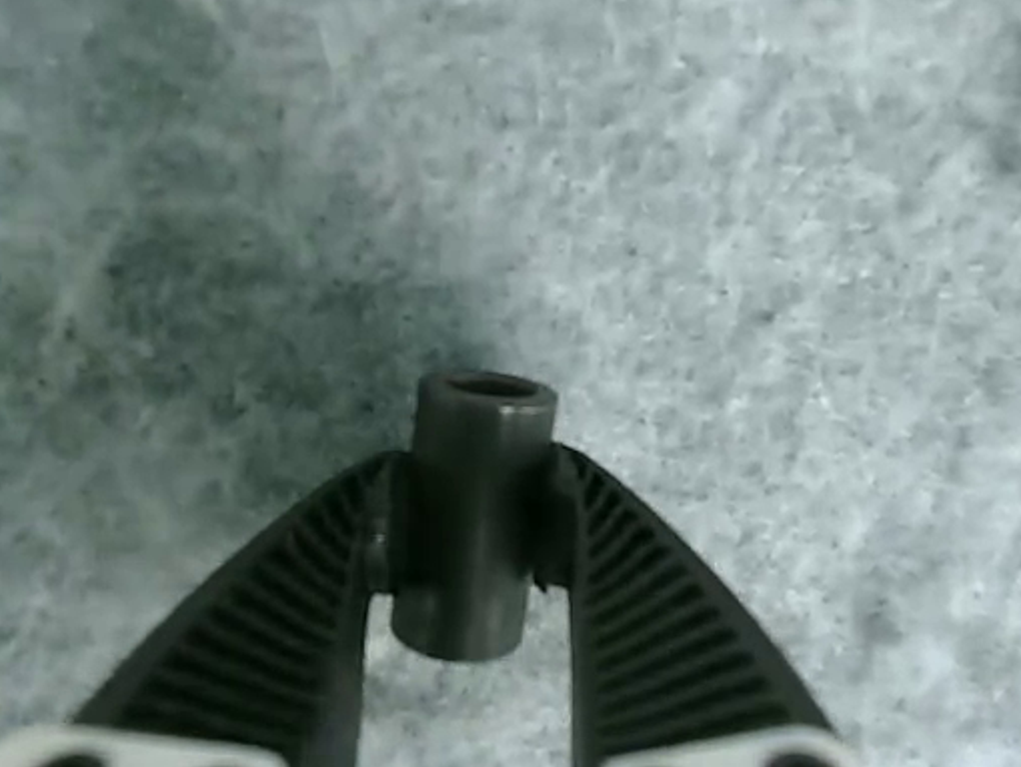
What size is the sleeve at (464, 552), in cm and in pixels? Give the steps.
Real span ≈ 3.8 cm
Edge pixels: (453, 659), (485, 372)
Span in the image = √((485 − 453)² + (659 − 372)²) = 289 px
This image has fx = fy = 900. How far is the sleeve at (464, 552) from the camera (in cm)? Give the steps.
Depth = focal length × real span ÷ span in the image = 900 × 3.8 ÷ 289 = 11.8 cm
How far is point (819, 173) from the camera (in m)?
0.145
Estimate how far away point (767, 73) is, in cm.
14.6
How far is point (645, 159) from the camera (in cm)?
14.5
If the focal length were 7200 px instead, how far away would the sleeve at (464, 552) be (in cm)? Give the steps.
Depth = focal length × real span ÷ span in the image = 7200 × 3.8 ÷ 289 = 94.7 cm
